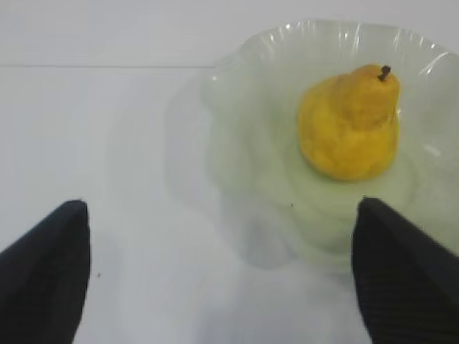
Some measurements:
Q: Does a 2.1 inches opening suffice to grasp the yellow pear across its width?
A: No.
